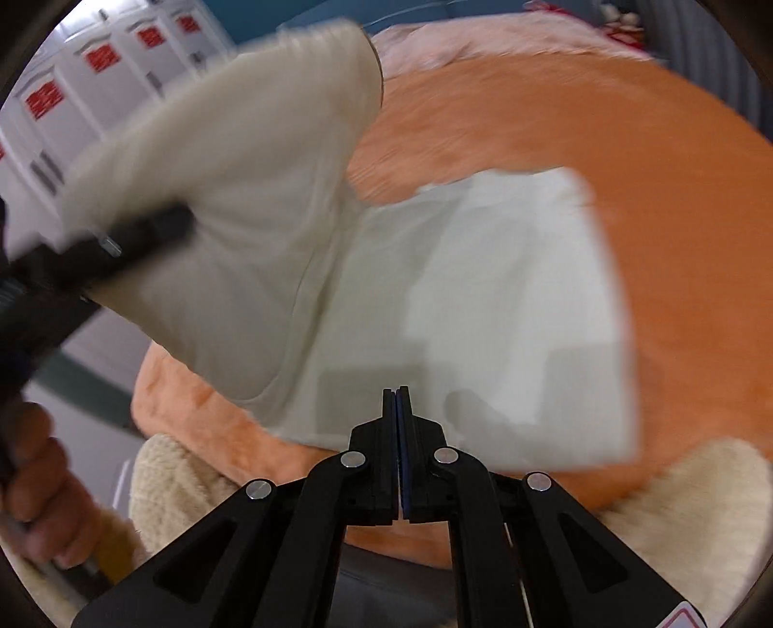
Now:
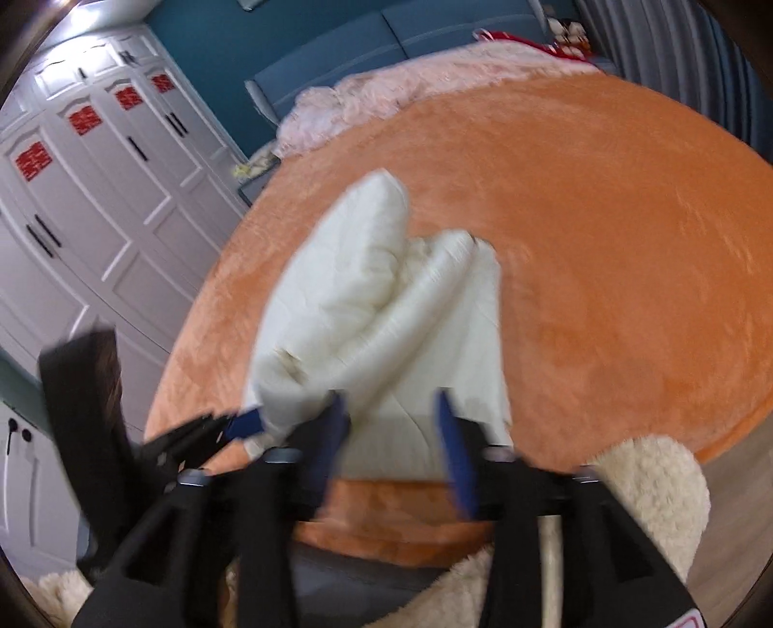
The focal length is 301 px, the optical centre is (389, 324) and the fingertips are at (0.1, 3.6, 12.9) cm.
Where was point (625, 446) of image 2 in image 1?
[713, 448]
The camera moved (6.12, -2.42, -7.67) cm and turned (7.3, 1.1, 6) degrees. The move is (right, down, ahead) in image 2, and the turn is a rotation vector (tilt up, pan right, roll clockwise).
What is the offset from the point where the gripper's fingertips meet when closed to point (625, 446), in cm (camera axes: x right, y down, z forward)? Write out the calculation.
Same point in image 1: (713, 448)
Lens distortion: too large to triangulate
Estimated depth ~ 17.3 cm
Right of the camera ~ 19.3 cm
Down from the camera ~ 10.0 cm
Offset = (right, down, depth) - fingertips = (19.3, 10.0, 17.3) - (0.1, 3.6, 12.9) = (19.2, 6.4, 4.4) cm
Between the fingers? no
